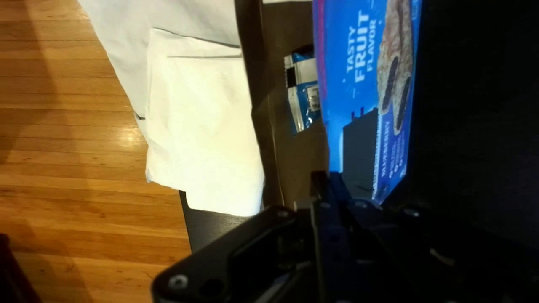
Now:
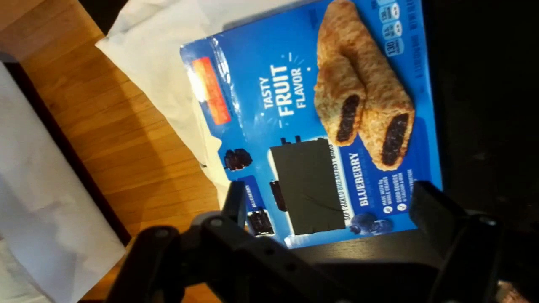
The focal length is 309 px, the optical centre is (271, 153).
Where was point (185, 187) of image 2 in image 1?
[79, 123]
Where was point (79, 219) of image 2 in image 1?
out of view
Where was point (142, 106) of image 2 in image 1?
[43, 15]
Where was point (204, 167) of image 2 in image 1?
[139, 120]
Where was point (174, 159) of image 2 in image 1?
[73, 89]
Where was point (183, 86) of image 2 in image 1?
[139, 28]
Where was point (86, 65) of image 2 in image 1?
out of view
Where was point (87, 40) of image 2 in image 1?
out of view
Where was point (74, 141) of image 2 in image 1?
out of view
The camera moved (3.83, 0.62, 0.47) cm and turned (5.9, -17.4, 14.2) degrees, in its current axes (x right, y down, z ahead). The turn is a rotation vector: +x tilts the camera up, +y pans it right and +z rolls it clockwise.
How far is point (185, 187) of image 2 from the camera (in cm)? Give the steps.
Match in image 1: (79, 123)
Lens distortion: small
Corrected for the turn = (79, 123) rotated by (-5.9, 17.4, -14.2) degrees = (193, 188)
Shift in x = 193 − 185 = 8 px, too small to triangulate
Estimated depth ≈ 147.4 cm
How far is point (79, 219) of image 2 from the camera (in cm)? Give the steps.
Match in image 1: out of view, so can't triangulate
Estimated depth ≈ 148.0 cm
